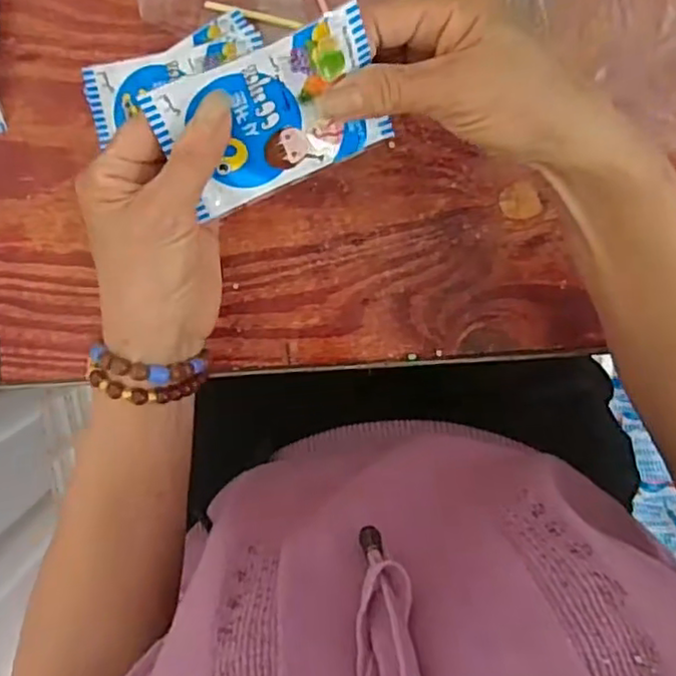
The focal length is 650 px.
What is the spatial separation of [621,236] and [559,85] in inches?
3.01

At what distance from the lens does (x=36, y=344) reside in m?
0.41

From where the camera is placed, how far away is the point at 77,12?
378mm

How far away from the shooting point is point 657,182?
0.29 m

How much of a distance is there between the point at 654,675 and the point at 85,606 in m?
0.24

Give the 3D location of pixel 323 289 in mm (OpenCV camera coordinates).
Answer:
(-13, -33, 410)

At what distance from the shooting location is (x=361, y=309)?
0.41 meters

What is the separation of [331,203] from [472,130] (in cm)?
13.4

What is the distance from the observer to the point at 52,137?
39.2 centimetres

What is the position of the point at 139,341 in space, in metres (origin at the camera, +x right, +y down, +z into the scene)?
(-0.093, 0.000, 0.289)

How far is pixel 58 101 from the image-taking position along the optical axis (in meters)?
0.39

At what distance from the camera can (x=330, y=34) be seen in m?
0.27

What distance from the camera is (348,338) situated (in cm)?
41.7

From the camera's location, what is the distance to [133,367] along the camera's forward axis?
286 millimetres

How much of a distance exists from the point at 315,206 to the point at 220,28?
0.12 metres

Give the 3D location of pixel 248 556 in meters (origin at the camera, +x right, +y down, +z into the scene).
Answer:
(-0.044, 0.097, 0.298)

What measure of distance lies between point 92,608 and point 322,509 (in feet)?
0.40
